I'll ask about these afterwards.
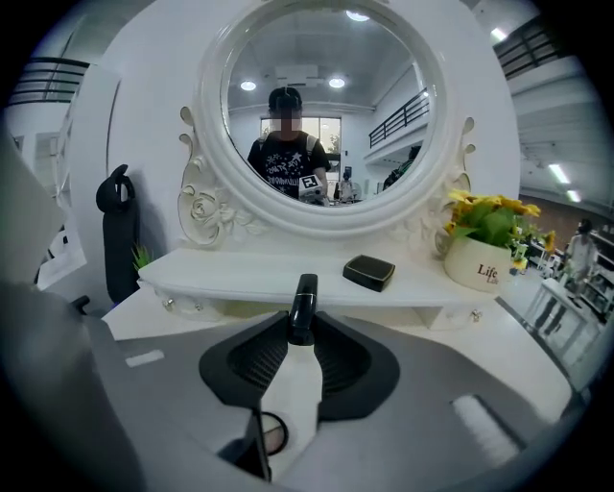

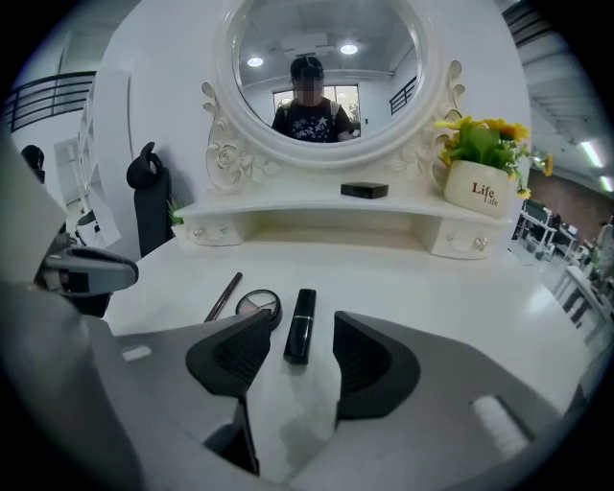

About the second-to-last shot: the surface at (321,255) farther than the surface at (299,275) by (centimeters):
6
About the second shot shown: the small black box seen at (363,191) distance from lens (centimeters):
21
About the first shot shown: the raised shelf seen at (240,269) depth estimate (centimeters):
23
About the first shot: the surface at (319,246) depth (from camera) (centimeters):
27
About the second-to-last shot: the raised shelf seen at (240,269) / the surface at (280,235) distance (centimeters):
10
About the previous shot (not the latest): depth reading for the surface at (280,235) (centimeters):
27
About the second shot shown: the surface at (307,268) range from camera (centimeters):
22
